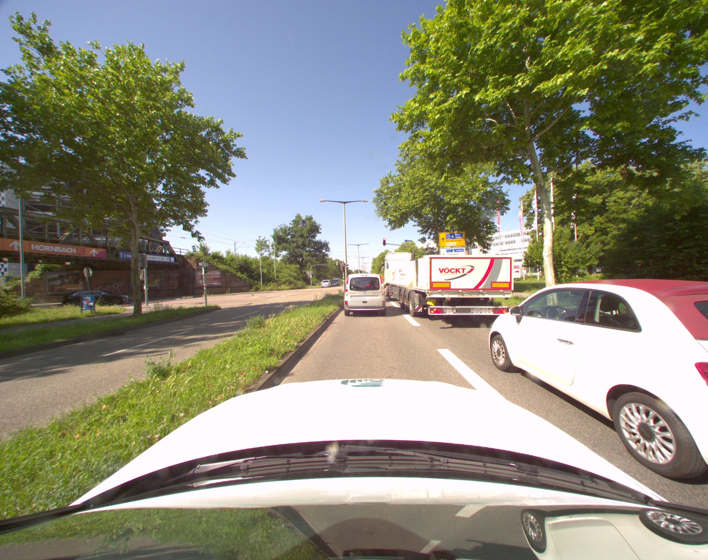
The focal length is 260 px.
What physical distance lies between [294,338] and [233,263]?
4883 cm

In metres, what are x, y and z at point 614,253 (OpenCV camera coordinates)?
(14.06, -1.35, 14.56)

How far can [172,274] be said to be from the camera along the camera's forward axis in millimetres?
41894

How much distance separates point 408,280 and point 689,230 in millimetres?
11579

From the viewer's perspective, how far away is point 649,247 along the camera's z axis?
39.3ft

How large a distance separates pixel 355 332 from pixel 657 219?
13.8 meters

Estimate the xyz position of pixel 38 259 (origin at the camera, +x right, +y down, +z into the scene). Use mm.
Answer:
(-34762, -2007, 28719)

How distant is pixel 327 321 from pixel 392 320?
2710 millimetres

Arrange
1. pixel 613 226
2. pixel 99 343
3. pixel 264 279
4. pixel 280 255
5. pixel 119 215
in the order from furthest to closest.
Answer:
pixel 280 255 > pixel 264 279 > pixel 613 226 > pixel 119 215 > pixel 99 343

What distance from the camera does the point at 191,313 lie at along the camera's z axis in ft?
48.5

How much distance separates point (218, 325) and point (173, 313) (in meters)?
5.43

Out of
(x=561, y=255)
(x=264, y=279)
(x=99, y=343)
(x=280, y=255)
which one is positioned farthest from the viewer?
(x=280, y=255)

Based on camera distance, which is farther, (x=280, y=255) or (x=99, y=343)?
(x=280, y=255)

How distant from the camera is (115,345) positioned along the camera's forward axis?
7.68 meters

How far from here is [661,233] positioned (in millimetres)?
11270

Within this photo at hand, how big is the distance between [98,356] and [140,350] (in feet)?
2.78

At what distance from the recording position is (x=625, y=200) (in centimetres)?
2142

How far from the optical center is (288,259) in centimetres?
7962

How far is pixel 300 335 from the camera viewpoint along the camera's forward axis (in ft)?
20.7

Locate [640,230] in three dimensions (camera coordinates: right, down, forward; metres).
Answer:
(13.56, -2.25, 12.75)

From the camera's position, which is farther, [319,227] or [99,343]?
[319,227]

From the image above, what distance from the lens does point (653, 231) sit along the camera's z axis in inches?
455

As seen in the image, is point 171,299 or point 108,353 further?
point 171,299
